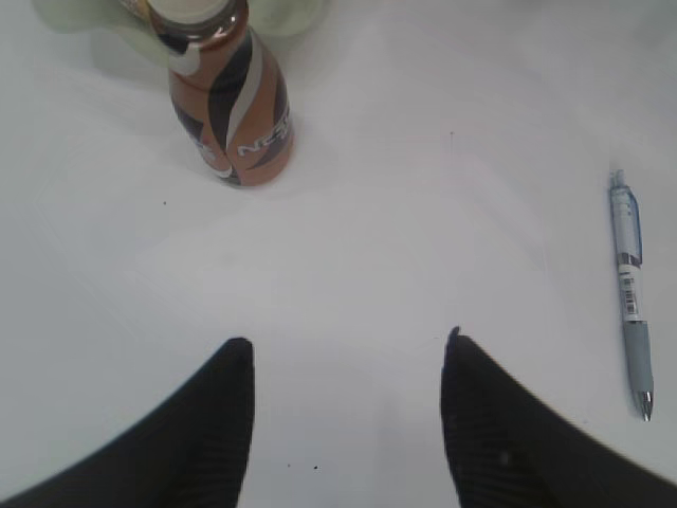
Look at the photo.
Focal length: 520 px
<question>Depth estimate for point column 422, row 111, please. Give it in mm. A rough figure will do. Leave out the unit.</question>
<answer>345</answer>
<question>Tell me which of point column 271, row 118 and point column 581, row 260 is more distant from the lens.</question>
<answer>point column 581, row 260</answer>
<question>Estimate depth: point column 532, row 126. Give it in mm. A rough figure will do. Leave out the unit.</question>
<answer>345</answer>
<question>what is distance of point column 189, row 52 to the camera
Give it in mm. A rough figure will do. Leave out the unit.</question>
<answer>200</answer>
<question>How far does the camera sit from point column 578, row 289 (mm)? A rough figure will do. Leave out the unit.</question>
<answer>321</answer>
<question>Need depth of point column 660, row 369 from the camera. Give it in mm. A rough figure will do. Leave out the unit.</question>
<answer>312</answer>
<question>Estimate how far point column 422, row 111 lies from point column 532, row 126 in the physical scene. Give it in mm. A rough figure will do. Leave out the unit.</question>
<answer>73</answer>
<question>need distance point column 660, row 369 to point column 271, row 118
Give it in mm. A rough figure will do. Leave out the unit.</question>
<answer>269</answer>
